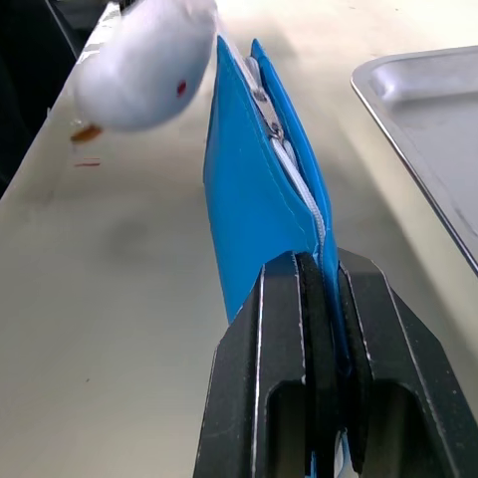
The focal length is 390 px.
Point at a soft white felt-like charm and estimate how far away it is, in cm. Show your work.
Position in the image: (142, 79)
Endpoints: (77, 71), (204, 71)
Span in pixels = 204 − 77 = 127 px
Physical span ≈ 5.4 cm
Depth = focal length × physical span ÷ span in pixels = 390 × 5.4 ÷ 127 = 16.6 cm
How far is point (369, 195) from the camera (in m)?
0.213
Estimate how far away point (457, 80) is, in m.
0.292
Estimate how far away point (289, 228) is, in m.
0.107
